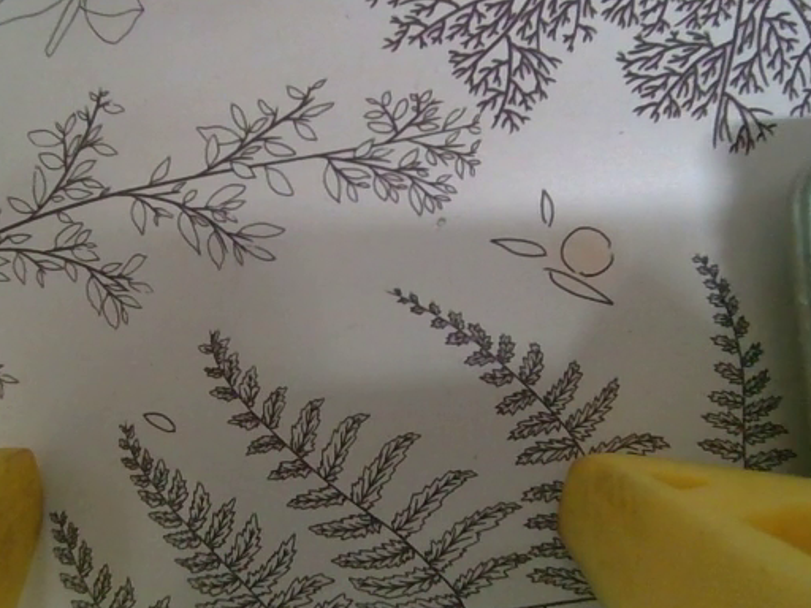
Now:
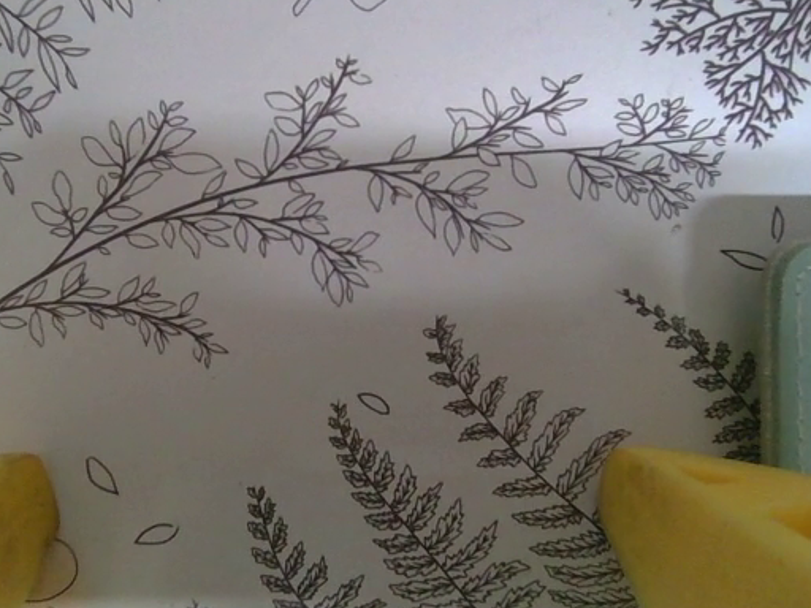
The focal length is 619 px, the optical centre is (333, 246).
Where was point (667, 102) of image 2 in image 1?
[416, 96]
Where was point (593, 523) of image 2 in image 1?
[393, 531]
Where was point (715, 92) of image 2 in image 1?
[463, 81]
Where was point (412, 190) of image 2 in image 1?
[173, 210]
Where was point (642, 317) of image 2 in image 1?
[417, 316]
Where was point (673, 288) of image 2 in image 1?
[446, 284]
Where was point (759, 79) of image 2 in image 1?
[507, 63]
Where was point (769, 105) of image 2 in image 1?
[521, 87]
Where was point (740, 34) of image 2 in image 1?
[482, 20]
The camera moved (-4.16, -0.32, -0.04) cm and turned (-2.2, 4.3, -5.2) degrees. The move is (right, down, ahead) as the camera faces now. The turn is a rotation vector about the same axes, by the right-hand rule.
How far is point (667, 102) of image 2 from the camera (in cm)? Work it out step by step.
Same point in image 1: (416, 96)
Lens distortion: small
With the camera's turn undone = (416, 96) rotated by (2.2, -4.3, 5.2) degrees = (384, 78)
Disparity in x = 384 - 667 = -283 px
Pixels from centre = 384 - 333 = 51 px
Depth = (focal length * move right - pixels from centre * move ahead) / disparity = (619 * (-4.16) - 51 * (-0.04)) / (-283) = (-2575.04 - (-2.04)) / (-283) = -2573 / (-283) = 9.1 cm
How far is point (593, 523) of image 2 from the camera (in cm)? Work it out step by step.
Same point in image 1: (393, 531)
Lens distortion: small
With the camera's turn undone = (393, 531) rotated by (2.2, -4.3, 5.2) degrees = (321, 504)
Disparity in x = 321 - 593 = -272 px
Pixels from centre = 321 - 333 = -12 px
Depth = (focal length * move right - pixels from centre * move ahead) / disparity = (619 * (-4.16) - (-12) * (-0.04)) / (-272) = (-2575.04 - 0.48) / (-272) = -2575.52 / (-272) = 9.5 cm
